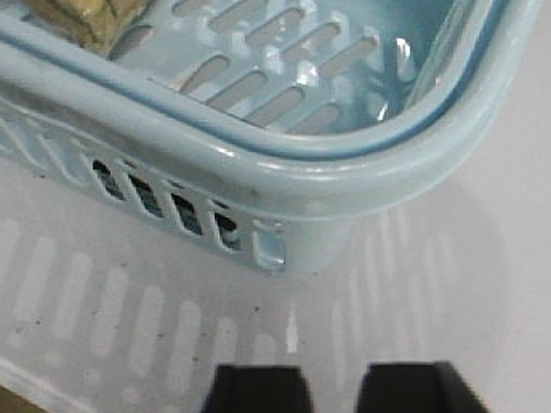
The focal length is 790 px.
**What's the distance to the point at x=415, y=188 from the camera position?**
That's 20.9 cm.

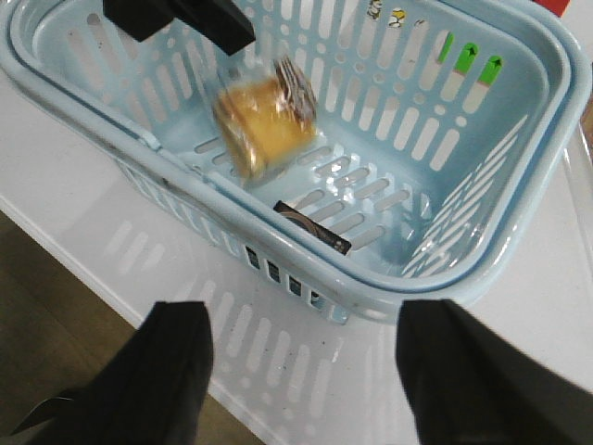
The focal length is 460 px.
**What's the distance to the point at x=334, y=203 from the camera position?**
That's 42.5 cm.

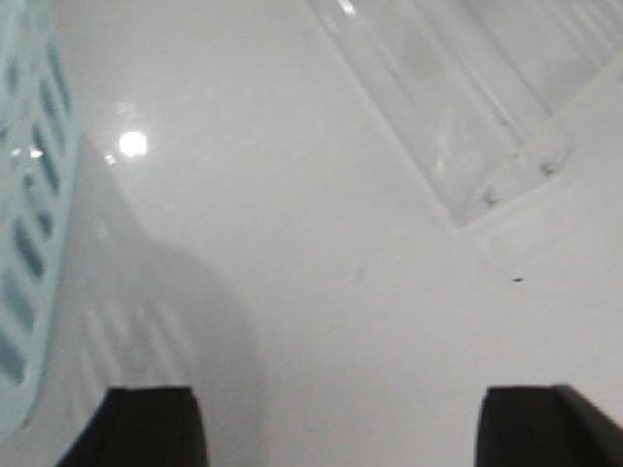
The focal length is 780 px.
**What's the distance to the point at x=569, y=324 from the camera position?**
That's 34.2 cm.

